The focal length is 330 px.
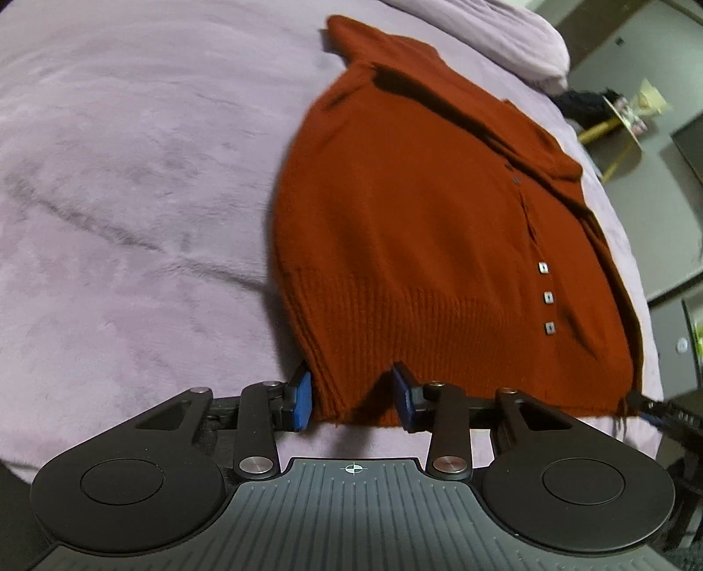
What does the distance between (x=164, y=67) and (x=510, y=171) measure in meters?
0.367

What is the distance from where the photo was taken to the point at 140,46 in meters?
0.184

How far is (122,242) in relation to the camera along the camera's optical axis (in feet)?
0.449

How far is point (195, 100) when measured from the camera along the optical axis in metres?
0.187

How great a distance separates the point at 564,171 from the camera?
41.4 cm

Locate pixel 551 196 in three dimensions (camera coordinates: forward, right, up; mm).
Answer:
(373, 267, 127)

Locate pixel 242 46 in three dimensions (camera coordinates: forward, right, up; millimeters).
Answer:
(239, -106, 234)

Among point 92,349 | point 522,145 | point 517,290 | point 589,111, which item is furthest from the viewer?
point 589,111

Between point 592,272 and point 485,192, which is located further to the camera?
point 592,272

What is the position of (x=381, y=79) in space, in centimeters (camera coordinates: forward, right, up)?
(26.8, 2.7, 20.1)

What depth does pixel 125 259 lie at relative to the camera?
136 millimetres

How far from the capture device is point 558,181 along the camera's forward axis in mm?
406

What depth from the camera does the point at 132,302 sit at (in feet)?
0.434

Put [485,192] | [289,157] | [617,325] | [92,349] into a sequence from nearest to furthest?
[92,349], [289,157], [485,192], [617,325]

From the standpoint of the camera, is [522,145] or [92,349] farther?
[522,145]

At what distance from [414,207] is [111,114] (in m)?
0.217

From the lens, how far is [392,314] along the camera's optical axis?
0.160m

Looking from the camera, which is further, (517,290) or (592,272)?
(592,272)

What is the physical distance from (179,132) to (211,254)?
9.0 centimetres

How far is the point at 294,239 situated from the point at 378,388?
8.0 centimetres

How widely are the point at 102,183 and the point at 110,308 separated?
72mm

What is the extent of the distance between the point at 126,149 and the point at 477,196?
265mm

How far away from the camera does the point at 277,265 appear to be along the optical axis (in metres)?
0.150
